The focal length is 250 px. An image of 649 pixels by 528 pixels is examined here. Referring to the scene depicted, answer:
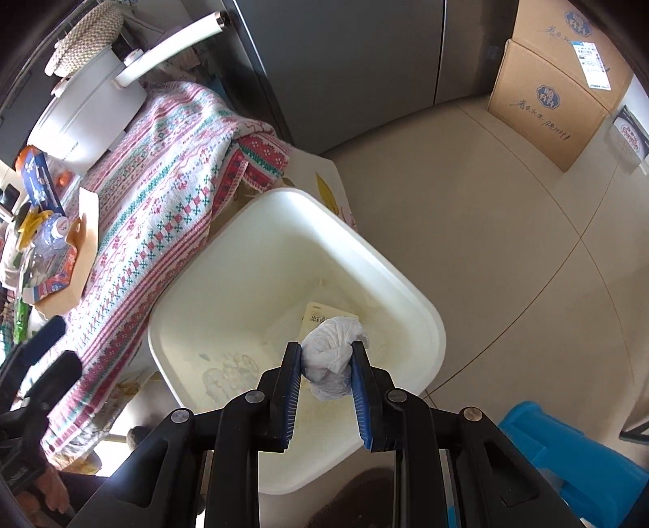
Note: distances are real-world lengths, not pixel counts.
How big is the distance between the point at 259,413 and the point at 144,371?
0.935ft

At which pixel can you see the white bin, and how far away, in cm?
(357, 260), 22.0 cm

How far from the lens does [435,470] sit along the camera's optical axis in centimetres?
4.6

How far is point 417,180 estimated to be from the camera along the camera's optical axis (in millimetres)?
500

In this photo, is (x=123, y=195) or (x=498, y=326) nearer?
(x=123, y=195)

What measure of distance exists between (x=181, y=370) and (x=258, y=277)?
6.19 inches

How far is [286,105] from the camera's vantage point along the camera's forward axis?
0.345m

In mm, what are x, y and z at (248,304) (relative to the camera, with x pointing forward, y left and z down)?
(348, 112, 26)

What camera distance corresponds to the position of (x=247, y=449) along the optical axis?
0.179ft

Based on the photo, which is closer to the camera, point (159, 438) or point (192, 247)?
point (159, 438)

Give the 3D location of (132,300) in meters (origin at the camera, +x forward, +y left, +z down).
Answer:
(0.179, 0.178, 0.014)

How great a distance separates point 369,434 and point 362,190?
0.515 m

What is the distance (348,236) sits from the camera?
20.4 centimetres

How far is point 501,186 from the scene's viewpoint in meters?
0.466

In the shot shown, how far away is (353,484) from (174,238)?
0.498 meters

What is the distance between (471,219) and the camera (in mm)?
460

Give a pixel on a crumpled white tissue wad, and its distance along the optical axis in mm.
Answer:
[331,362], 111 mm

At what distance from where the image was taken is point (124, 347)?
0.655 ft

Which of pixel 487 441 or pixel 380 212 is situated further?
pixel 380 212
